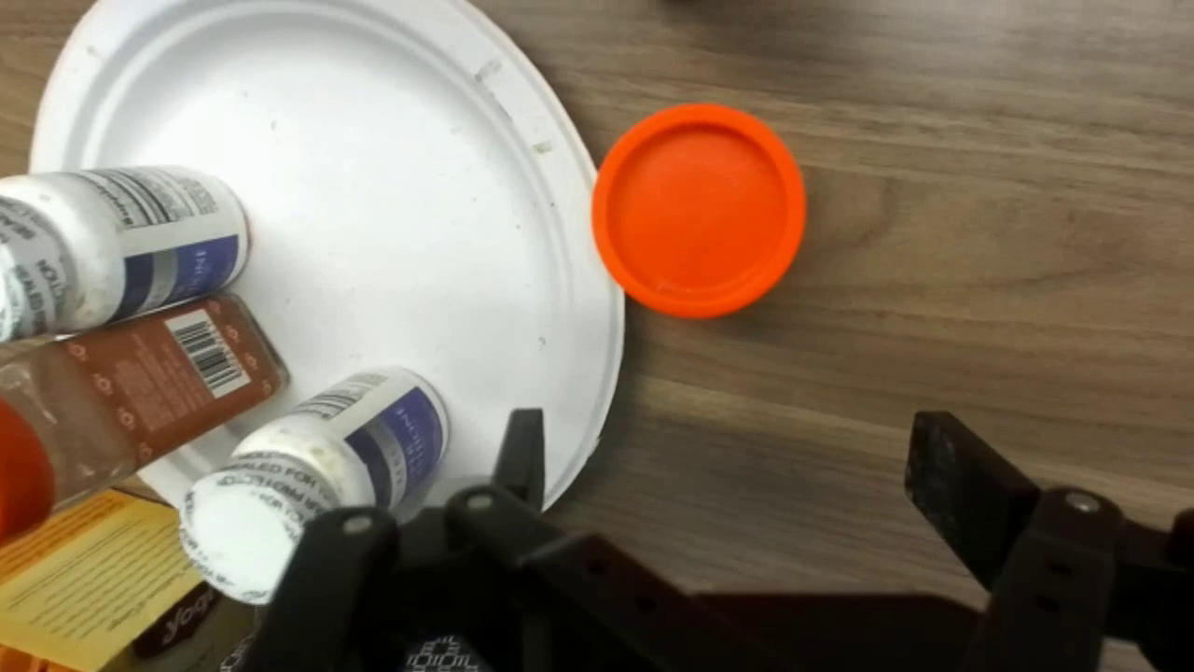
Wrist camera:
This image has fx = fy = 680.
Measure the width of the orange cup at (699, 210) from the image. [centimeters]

That'd be about 5.1 centimeters.

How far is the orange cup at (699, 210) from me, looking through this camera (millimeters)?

I'd say 169 millimeters.

